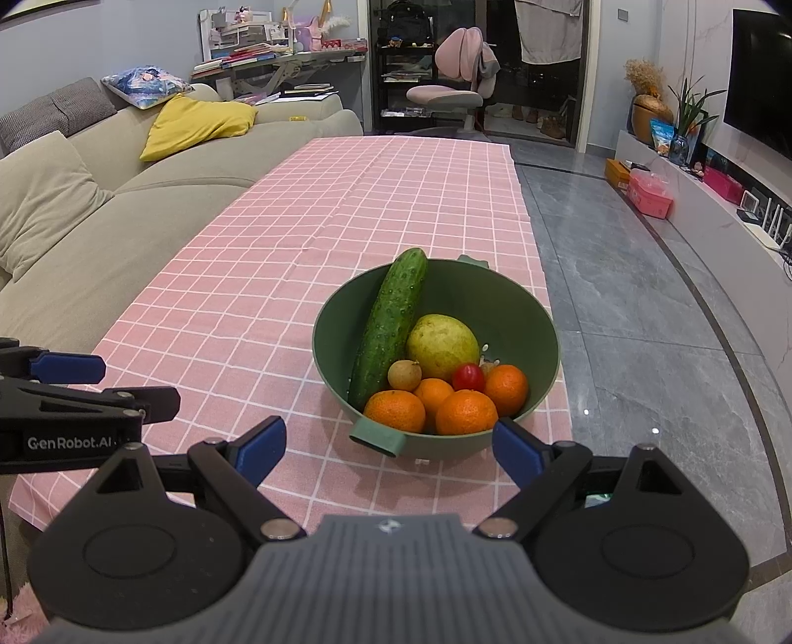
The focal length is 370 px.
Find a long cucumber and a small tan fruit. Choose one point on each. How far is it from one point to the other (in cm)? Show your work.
Long cucumber: pixel (392, 325), depth ≈ 31.1 cm
Small tan fruit: pixel (404, 373), depth ≈ 29.1 cm
Offset in the image plane ≈ 3.9 cm
Depth offset = 31.1 − 29.1 = 2.0 cm
Straight-line distance = √(offset in the image plane² + depth offset²) = √(3.9² + 2.0²) = 4.4 cm
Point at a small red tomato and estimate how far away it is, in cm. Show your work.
Position in the image: (468, 375)
Edge pixels: (452, 376), (485, 378)
Size in pixels = √((485 − 452)² + (378 − 376)²) = 33 px
Real size ≈ 2.7 cm
Depth = focal length × real size / size in pixels = 370 × 2.7 / 33 = 30.3 cm
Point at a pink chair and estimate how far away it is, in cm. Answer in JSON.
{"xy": [456, 58], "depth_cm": 182.1}
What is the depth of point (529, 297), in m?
0.316
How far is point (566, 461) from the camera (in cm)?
7.5
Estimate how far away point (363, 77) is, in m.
2.317
